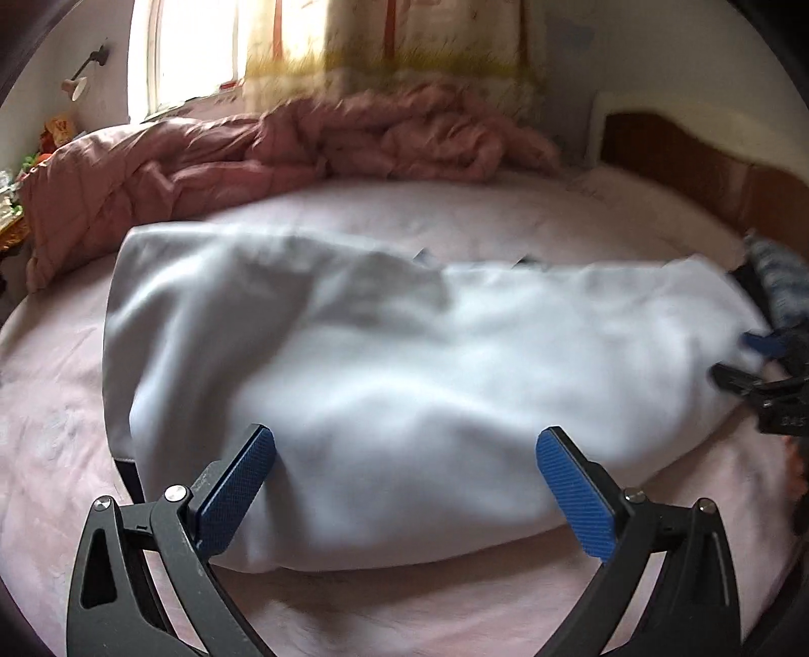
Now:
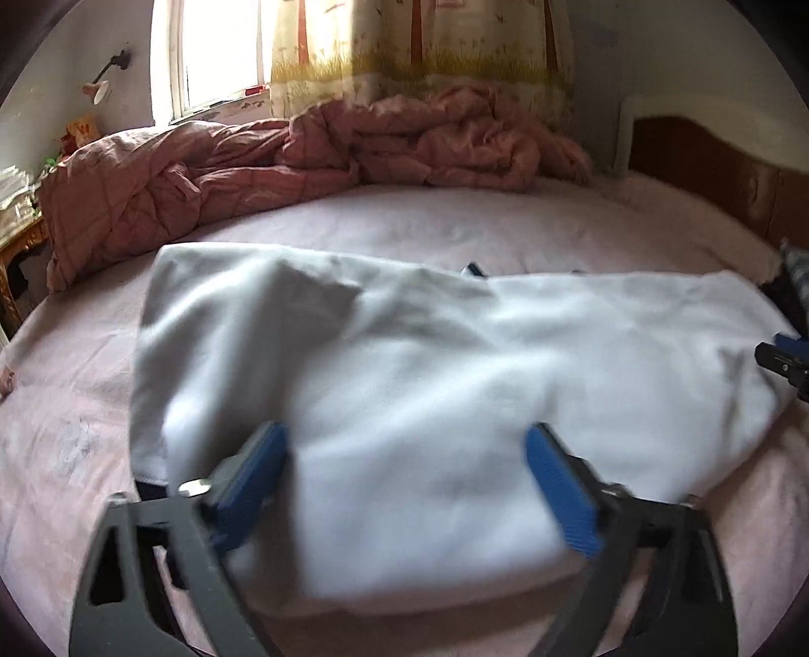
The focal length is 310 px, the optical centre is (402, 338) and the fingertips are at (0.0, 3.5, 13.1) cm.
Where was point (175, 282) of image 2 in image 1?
[139, 267]
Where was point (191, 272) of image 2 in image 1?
[155, 256]
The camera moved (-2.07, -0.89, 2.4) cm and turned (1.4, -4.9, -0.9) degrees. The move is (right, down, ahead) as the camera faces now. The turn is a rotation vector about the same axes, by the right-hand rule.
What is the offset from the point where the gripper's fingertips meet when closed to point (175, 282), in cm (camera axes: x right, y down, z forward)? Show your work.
In image 1: (139, 267)
Lens distortion: too large to triangulate
Depth by eye ≈ 16.3 cm
Right of the camera ≈ -15.1 cm
Down from the camera ≈ -3.7 cm
From the fingertips = (right, down, depth) - fingertips = (-15.1, -3.7, 16.3) - (0.0, 3.5, 13.1) = (-15.1, -7.2, 3.2) cm
Would closing now pinch that exact spot? no
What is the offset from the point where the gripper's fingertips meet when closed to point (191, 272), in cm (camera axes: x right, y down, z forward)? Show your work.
In image 1: (155, 256)
Lens distortion: too large to triangulate
Depth by eye ≈ 16.7 cm
Right of the camera ≈ -13.9 cm
Down from the camera ≈ -4.3 cm
From the fingertips = (right, down, depth) - fingertips = (-13.9, -4.3, 16.7) - (0.0, 3.5, 13.1) = (-13.9, -7.8, 3.6) cm
Would closing now pinch that exact spot? no
